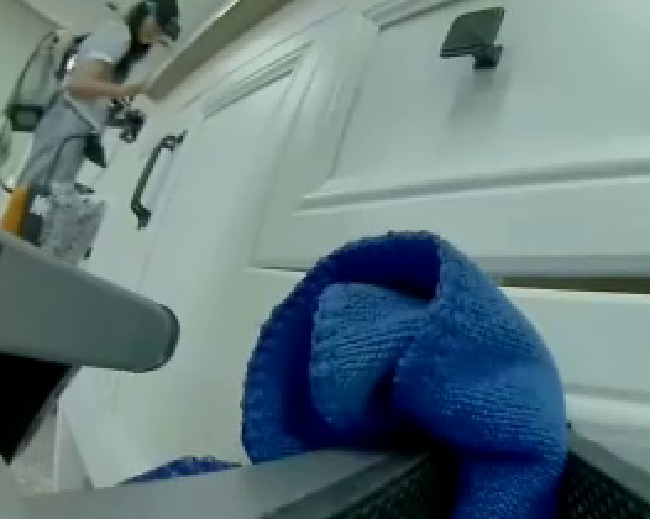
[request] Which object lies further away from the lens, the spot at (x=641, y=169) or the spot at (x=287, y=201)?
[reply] the spot at (x=287, y=201)
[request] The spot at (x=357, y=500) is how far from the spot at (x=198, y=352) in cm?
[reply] 22.6 centimeters
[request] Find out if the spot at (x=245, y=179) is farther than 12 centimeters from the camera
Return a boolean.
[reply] true
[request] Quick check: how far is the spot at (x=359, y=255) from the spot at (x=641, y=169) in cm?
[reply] 9.4 centimeters
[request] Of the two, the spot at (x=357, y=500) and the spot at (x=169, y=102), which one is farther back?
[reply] the spot at (x=169, y=102)
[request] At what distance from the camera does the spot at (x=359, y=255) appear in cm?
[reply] 10.6 centimeters
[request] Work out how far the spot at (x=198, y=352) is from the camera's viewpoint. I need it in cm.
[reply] 27.5 centimeters
